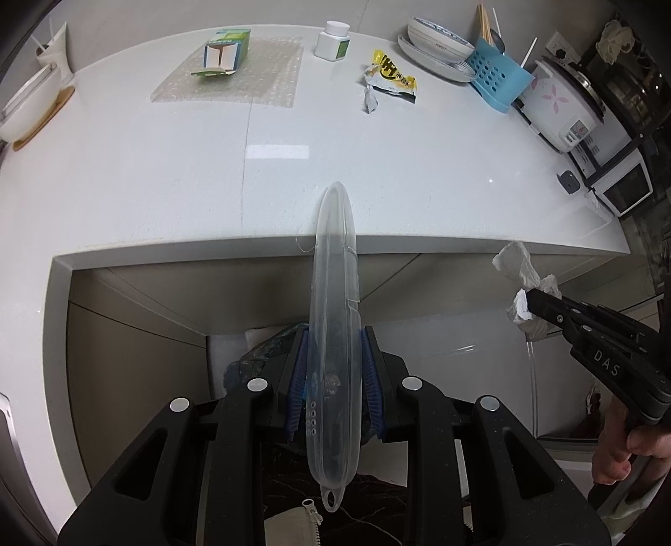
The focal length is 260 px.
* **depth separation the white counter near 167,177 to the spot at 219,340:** 68 cm
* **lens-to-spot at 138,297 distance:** 33 cm
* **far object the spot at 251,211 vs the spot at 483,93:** the spot at 483,93
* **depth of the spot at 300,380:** 9 cm
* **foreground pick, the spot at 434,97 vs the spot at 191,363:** the spot at 434,97
